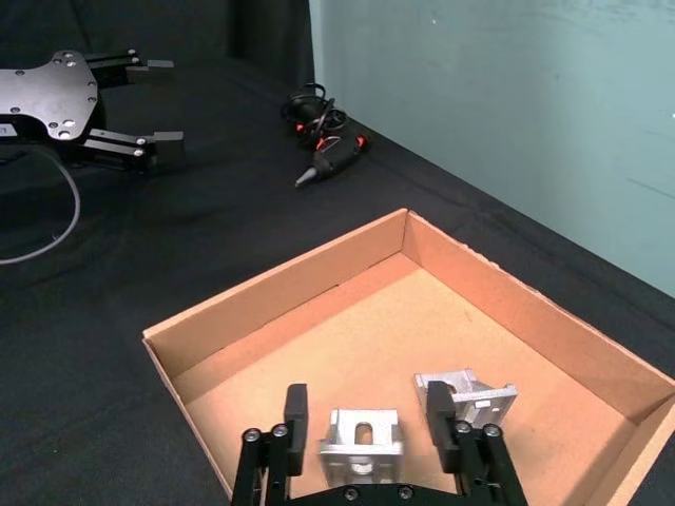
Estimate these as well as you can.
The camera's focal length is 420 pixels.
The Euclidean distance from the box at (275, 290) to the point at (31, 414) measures 149 mm.
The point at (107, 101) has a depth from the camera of 559 mm.
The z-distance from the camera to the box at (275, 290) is 266 mm.
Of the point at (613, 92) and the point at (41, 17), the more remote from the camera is the point at (41, 17).
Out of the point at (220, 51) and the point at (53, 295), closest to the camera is the point at (53, 295).
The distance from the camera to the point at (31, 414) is 224 mm.
